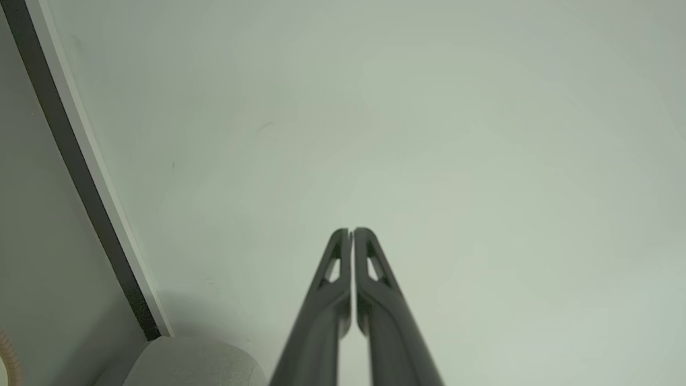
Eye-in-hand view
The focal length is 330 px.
Prompt: For this image, determine the depth of the spot at [441, 207]. (in millimetres)
Response: 638

Prompt: What's the distance to the spot at [540, 276] from the camera position? (in millimetres)
Response: 712

Prompt: please estimate depth for the spot at [244, 54]
(in millimetres)
Response: 515

Prompt: what depth is the spot at [35, 132] at
(in millimetres)
Response: 530

Prompt: The spot at [641, 215] — depth? (in millimetres)
Response: 631

